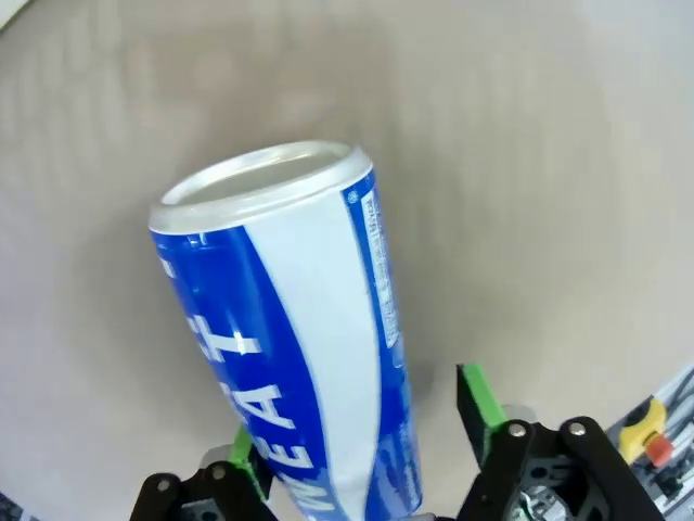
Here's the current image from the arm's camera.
(1) Give me the depth of the blue can located at (293, 325).
Options: 159 mm | 316 mm | 80 mm
Solution: 80 mm
(2) What's the camera's distance to the spot at (126, 279)?
Options: 248 mm | 101 mm | 390 mm | 158 mm
Solution: 101 mm
(3) How far is the spot at (615, 245) beyond the spot at (292, 220) as seen from the camera?
Options: 66 mm | 32 mm | 16 mm
Solution: 66 mm
(4) How far is the spot at (137, 98) from me, looking through this camera?
Options: 41 mm | 156 mm | 21 mm | 80 mm
Solution: 80 mm
